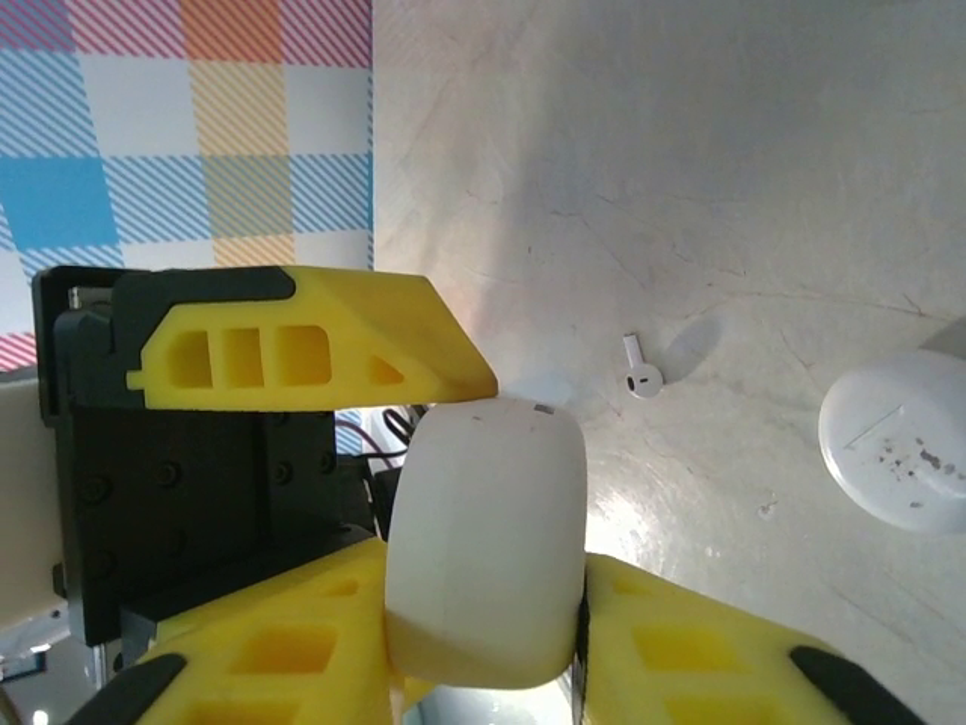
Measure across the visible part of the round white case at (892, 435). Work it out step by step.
Real size ≈ 4.7 cm
Edge pixels: (892, 355), (892, 524)
Size in the image = 524 - 355 = 169 px
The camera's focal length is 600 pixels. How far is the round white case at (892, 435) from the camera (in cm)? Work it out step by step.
Depth = focal length * real size / size in the image = 600 * 4.7 / 169 = 16.7 cm
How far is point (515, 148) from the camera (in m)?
0.35
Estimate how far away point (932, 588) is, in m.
0.17
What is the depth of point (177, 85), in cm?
55.8
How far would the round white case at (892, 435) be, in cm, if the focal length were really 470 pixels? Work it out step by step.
Depth = focal length * real size / size in the image = 470 * 4.7 / 169 = 13.1 cm
